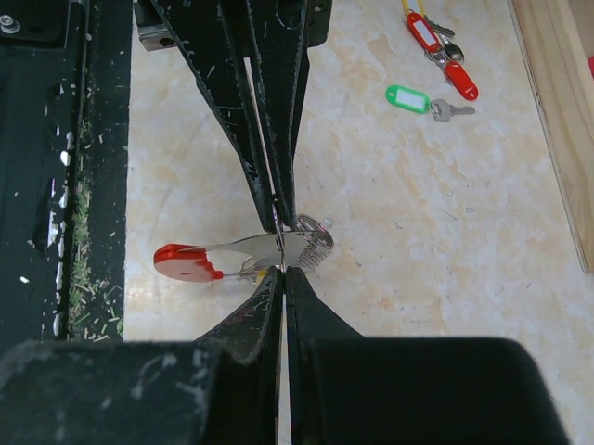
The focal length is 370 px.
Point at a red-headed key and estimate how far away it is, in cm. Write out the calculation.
Position in the image: (455, 71)
Opposite edges: (448, 63), (475, 99)
Apparent span = √((475 - 448)² + (99 - 63)²) = 45 px
Real span ≈ 4.9 cm
Distance from the camera = focal length · real span / apparent span = 370 · 4.9 / 45 = 40.3 cm
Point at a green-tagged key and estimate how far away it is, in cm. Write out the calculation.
Position in the image: (405, 97)
Opposite edges: (386, 91), (429, 106)
Apparent span = √((429 - 386)² + (106 - 91)²) = 46 px
Real span ≈ 4.7 cm
Distance from the camera = focal length · real span / apparent span = 370 · 4.7 / 46 = 37.8 cm
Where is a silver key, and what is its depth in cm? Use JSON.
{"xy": [442, 111], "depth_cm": 37.2}
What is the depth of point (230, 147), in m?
0.313
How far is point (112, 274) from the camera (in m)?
0.280
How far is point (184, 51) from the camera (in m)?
0.103
